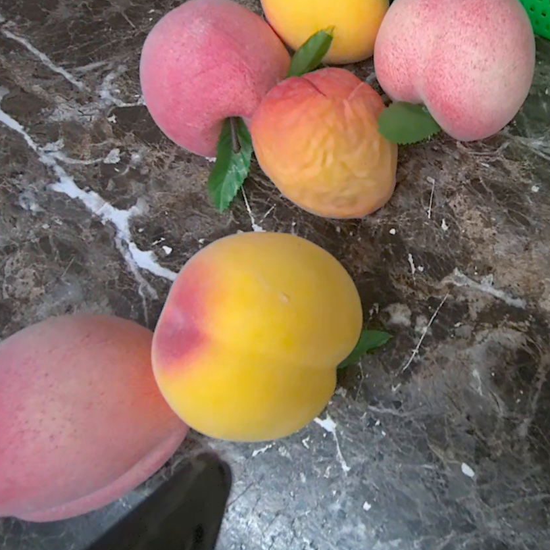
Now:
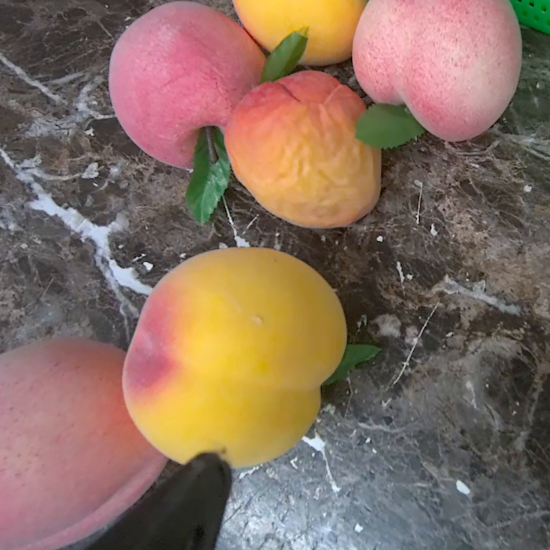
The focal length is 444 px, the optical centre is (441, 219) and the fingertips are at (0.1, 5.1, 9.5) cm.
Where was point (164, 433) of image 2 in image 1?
[192, 403]
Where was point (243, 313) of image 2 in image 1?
[271, 291]
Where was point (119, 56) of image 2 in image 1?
[152, 46]
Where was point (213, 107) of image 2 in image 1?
[240, 98]
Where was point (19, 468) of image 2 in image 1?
[53, 431]
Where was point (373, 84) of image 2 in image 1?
[394, 83]
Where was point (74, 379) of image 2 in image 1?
[103, 350]
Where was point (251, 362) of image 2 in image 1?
[277, 338]
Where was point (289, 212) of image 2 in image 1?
[309, 201]
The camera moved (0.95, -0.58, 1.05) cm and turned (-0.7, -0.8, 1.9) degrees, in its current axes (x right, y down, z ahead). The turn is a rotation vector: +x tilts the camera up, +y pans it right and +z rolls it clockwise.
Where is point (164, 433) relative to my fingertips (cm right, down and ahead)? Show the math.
Same point in image 1: (192, 403)
Lens distortion: small
With the camera's turn undone = (192, 403) rotated by (0.7, 0.8, -1.9) degrees = (207, 403)
Shift in x = 207 - 164 = 43 px
Pixels from centre = 207 - 441 = -234 px
Depth = (focal length * move right - pixels from centre * move ahead) / shift = (444 * 0.95 - (-234) * 1.05) / 43 = (421.8 - (-245.7)) / 43 = 667.5 / 43 = 15.5 cm
Right of the camera ~ -9.7 cm
Down from the camera ~ 7.0 cm
From the fingertips = (right, down, depth) - fingertips = (-9.7, 7.0, 15.5) - (0.1, 5.1, 9.5) = (-9.8, 1.9, 6.0) cm
If I closed now, would that point be between the fingertips? no
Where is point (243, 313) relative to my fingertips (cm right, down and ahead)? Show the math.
Same point in image 1: (271, 291)
Lens distortion: small
With the camera's turn undone = (271, 291) rotated by (0.7, 0.8, -1.9) degrees = (281, 291)
Shift in x = 281 - 243 = 38 px
Pixels from centre = 281 - 441 = -160 px
Depth = (focal length * move right - pixels from centre * move ahead) / shift = (444 * 0.95 - (-160) * 1.05) / 38 = (421.8 - (-168)) / 38 = 589.8 / 38 = 15.5 cm
Right of the camera ~ -6.9 cm
Down from the camera ~ 3.1 cm
From the fingertips = (right, down, depth) - fingertips = (-6.9, 3.1, 15.5) - (0.1, 5.1, 9.5) = (-7.0, -2.0, 6.0) cm
If I closed now, would that point be between the fingertips? no
